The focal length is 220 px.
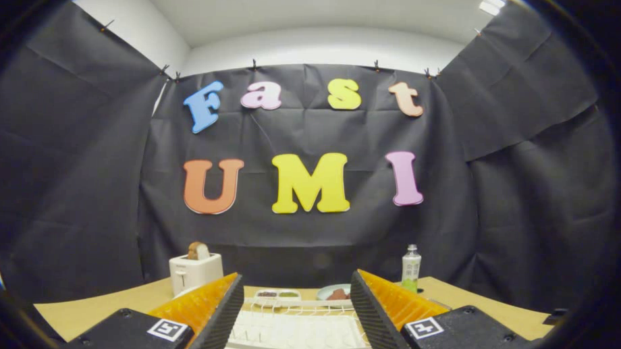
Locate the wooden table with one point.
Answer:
[83,318]

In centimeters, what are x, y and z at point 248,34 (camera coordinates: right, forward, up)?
(-54.7, 157.0, 154.6)

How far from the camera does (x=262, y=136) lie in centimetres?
107.0

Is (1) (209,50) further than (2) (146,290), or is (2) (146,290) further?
(1) (209,50)

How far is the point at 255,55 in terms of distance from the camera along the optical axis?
1.40 m

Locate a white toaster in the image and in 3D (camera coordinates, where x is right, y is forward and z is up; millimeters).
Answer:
(194, 271), at (-328, 496, -311)

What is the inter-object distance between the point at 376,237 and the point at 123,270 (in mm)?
1224

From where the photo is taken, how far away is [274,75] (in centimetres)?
119.2

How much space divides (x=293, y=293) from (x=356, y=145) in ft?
2.76

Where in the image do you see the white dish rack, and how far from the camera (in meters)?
(298, 339), 0.329 meters

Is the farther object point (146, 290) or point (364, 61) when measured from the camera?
point (364, 61)

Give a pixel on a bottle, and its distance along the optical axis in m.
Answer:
(411, 266), 0.558 m

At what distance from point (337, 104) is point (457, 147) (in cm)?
74.9

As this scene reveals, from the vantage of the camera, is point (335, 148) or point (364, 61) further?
point (364, 61)

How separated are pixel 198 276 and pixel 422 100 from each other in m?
1.52

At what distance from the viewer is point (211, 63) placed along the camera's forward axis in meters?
1.41

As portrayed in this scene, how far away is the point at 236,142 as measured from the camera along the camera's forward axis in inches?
41.05

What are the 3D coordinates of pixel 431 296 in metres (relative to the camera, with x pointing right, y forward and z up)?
(0.418, 0.527, -0.455)

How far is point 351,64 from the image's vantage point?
1300 mm

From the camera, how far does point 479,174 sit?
0.91m

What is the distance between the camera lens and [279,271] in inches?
33.99

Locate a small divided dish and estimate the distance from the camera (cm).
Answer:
(277,294), 65.0 cm
